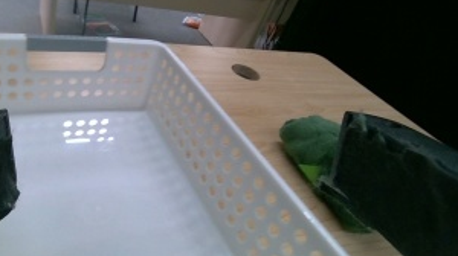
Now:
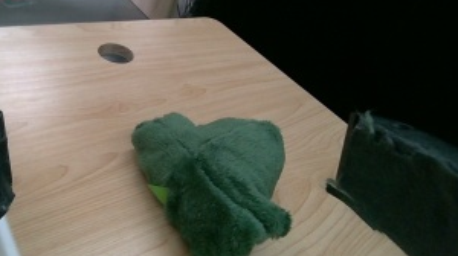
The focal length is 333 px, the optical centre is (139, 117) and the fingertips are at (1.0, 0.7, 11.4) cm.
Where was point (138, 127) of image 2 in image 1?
[287, 122]
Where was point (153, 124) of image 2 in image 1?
[301, 120]
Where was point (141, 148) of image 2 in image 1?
[291, 138]
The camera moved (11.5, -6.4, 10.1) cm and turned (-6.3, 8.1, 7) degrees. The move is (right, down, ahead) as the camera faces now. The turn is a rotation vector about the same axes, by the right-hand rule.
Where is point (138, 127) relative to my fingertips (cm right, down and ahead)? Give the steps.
Same point in image 1: (287, 122)
Lens distortion: small
With the camera's turn undone = (287, 122) rotated by (6.3, -8.1, -7) degrees = (232, 71)
Shift in x = 232 - 138 = 94 px
Pixels from centre = 232 - 139 = 93 px
Depth = (focal length · move right - pixels from centre · move ahead) / shift = (333 · 11.5 - 93 · 10.1) / 94 = (3829.5 - 939.3) / 94 = 2890.2 / 94 = 30.7 cm
Right of the camera = (x - centre x) · depth / focal length = (138 - 139) · 30.7 / 333 = -0.1 cm
Down from the camera = (y - centre y) · depth / focal length = (127 - 117) · 30.7 / 333 = 0.9 cm
Offset = (right, down, depth) - fingertips = (-0.1, 0.9, 30.7) - (1.0, 0.7, 11.4) = (-1.1, 0.2, 19.3) cm
Is that point where the fingertips would close? no
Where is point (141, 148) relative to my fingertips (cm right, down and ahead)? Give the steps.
Same point in image 1: (291, 138)
Lens distortion: small
With the camera's turn undone = (291, 138) rotated by (6.3, -8.1, -7) degrees = (237, 86)
Shift in x = 237 - 141 = 96 px
Pixels from centre = 237 - 139 = 98 px
Depth = (focal length · move right - pixels from centre · move ahead) / shift = (333 · 11.5 - 98 · 10.1) / 96 = (3829.5 - 989.8) / 96 = 2839.7 / 96 = 29.6 cm
Right of the camera = (x - centre x) · depth / focal length = (141 - 139) · 29.6 / 333 = 0.2 cm
Down from the camera = (y - centre y) · depth / focal length = (148 - 117) · 29.6 / 333 = 2.8 cm
Offset = (right, down, depth) - fingertips = (0.2, 2.8, 29.6) - (1.0, 0.7, 11.4) = (-0.8, 2.1, 18.2) cm
Is that point where the fingertips would close? no
